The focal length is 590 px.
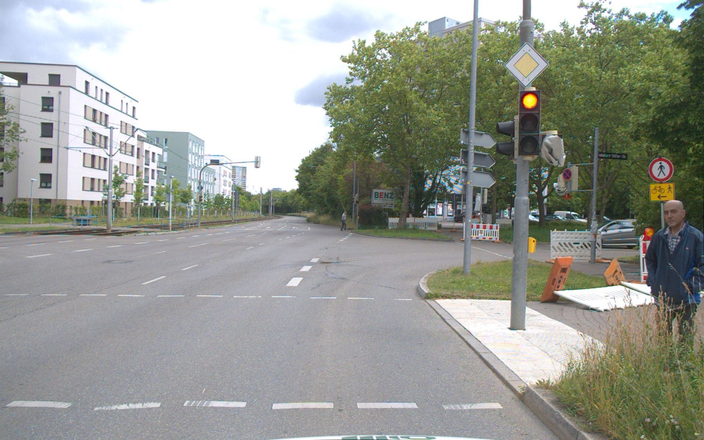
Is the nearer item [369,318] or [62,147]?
[369,318]

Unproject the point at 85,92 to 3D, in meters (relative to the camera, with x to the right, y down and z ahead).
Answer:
(-34.04, -14.78, 74.16)

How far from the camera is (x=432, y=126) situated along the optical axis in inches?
1652

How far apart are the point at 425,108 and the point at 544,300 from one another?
30340 mm

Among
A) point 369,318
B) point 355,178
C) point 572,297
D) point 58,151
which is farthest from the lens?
point 58,151

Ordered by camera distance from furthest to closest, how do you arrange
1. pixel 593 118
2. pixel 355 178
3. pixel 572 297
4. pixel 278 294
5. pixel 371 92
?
pixel 355 178 > pixel 371 92 > pixel 593 118 > pixel 278 294 > pixel 572 297

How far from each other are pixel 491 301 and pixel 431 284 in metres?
1.63

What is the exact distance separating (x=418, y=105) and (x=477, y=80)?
2652cm

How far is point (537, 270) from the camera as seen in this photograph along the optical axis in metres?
15.7

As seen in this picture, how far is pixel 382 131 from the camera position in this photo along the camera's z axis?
4625 centimetres

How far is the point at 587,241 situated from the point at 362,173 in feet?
124

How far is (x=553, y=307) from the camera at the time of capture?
10.2 meters

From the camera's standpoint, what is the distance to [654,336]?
4.18 meters

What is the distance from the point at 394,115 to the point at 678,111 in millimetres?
27314

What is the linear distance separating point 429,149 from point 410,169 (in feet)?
16.1

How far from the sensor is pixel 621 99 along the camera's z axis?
3103 centimetres

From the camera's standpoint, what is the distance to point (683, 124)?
51.3 ft

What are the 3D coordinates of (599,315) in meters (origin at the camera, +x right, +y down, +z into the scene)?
(3.85, 1.51, 9.44)

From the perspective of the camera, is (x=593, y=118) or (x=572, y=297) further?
(x=593, y=118)

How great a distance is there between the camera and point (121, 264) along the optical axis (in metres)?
16.9

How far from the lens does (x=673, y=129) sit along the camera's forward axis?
15804mm

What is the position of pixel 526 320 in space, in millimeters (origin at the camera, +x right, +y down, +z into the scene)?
(2472, 1452, 8665)

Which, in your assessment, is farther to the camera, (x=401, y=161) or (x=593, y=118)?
(x=401, y=161)
